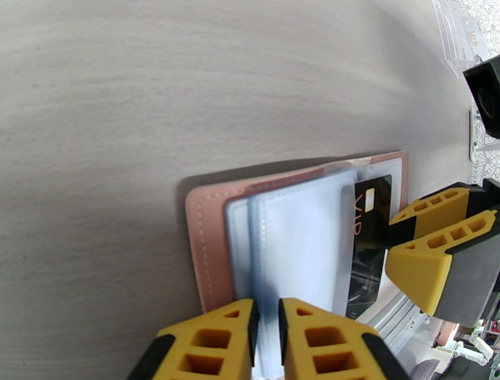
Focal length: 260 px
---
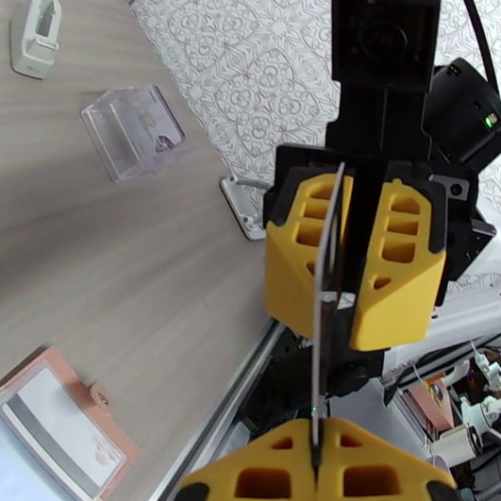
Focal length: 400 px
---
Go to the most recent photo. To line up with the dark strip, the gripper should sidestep left.
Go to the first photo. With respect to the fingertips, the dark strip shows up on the right side of the frame.
